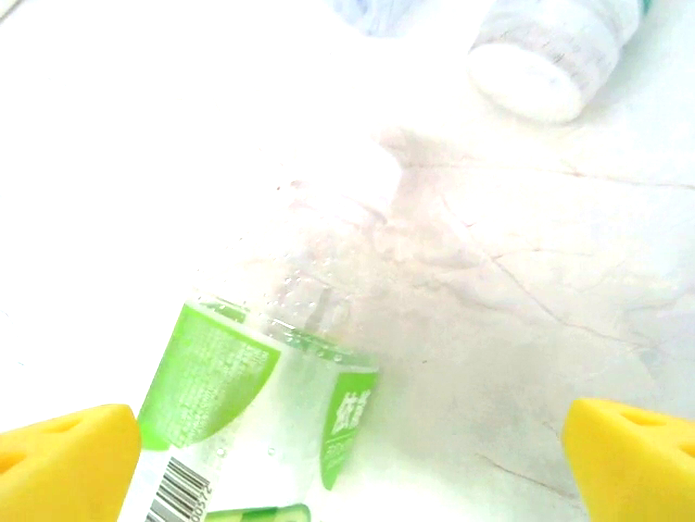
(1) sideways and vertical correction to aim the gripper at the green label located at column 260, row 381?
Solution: left 2.1 cm / up 0.0 cm
